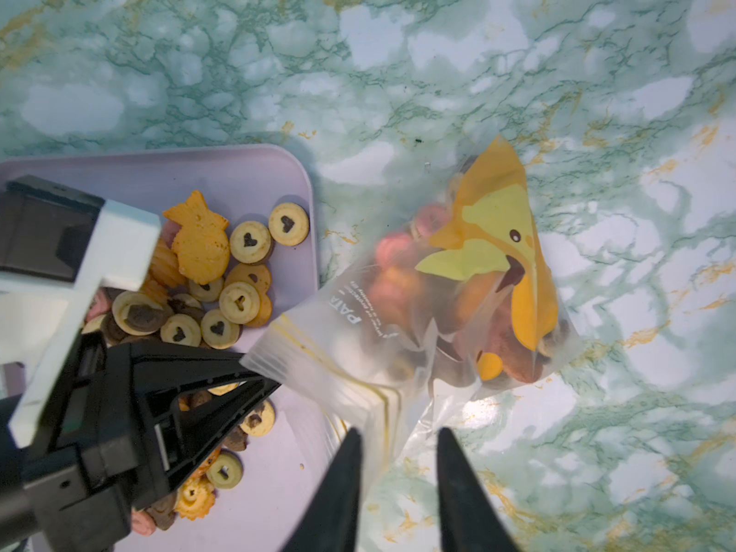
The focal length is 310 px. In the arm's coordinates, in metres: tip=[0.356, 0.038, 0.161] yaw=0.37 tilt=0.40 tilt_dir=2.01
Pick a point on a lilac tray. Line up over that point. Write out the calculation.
Lilac tray: pixel (246, 179)
Going straight down, the gripper lands at: (397, 327)
Offset right in the image ≈ -0.116 m
Offset up in the image ≈ 0.106 m
Image right, in the arm's axes = (cos(yaw), sin(yaw)) = (cos(0.37), sin(0.37)) = (0.932, 0.362)
Image up, in the arm's axes = (-sin(yaw), cos(yaw)) = (-0.362, 0.932)
Move = offset right * image right + offset up * image up = -0.116 * (0.932, 0.362) + 0.106 * (-0.362, 0.932) = (-0.146, 0.057) m
Target = tip + move = (0.356, 0.038) + (-0.146, 0.057) = (0.210, 0.095) m
Distance to move = sqrt((-0.146)^2 + 0.057^2) = 0.157 m
Lined up before the move (within 0.02 m)? 0.157 >= 0.02, so no
